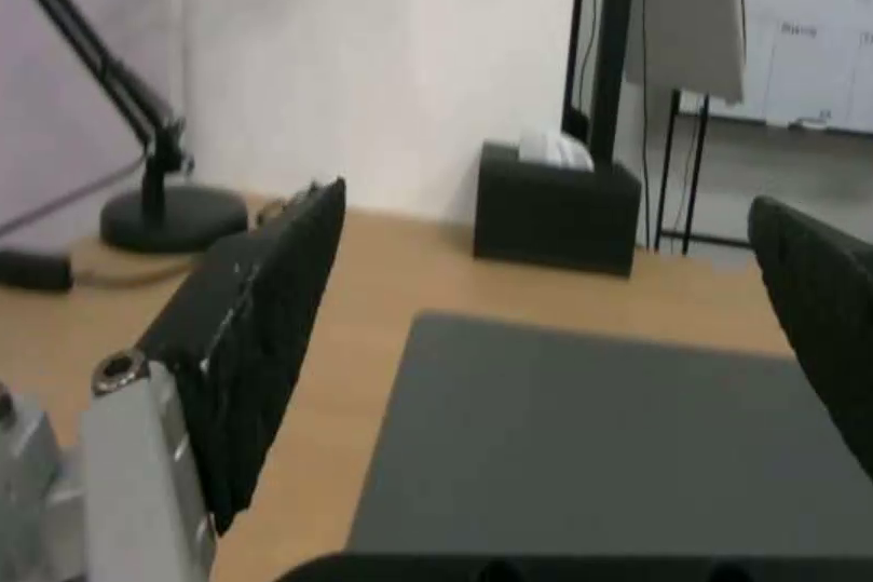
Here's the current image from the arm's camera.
the black tissue box distance to camera = 65 cm.
the black tissue box measured length = 20 cm.
